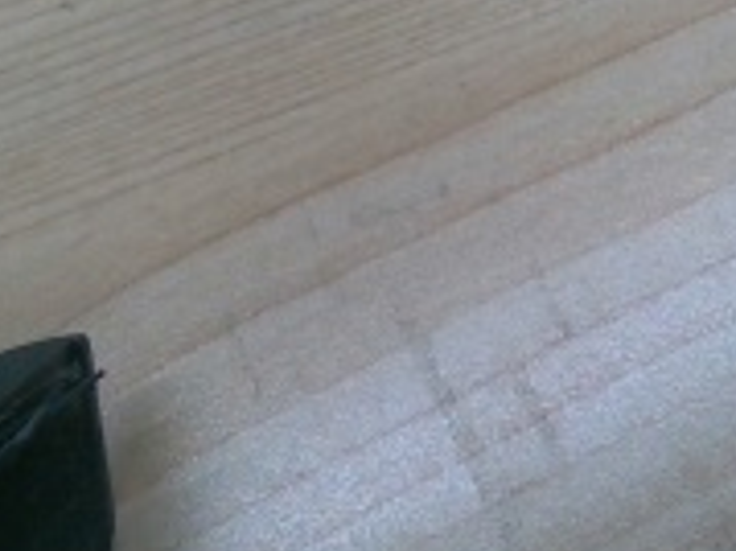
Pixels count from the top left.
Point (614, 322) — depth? 0.104 m
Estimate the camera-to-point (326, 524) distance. 0.099 m
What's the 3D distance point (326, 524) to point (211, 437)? 0.017 m
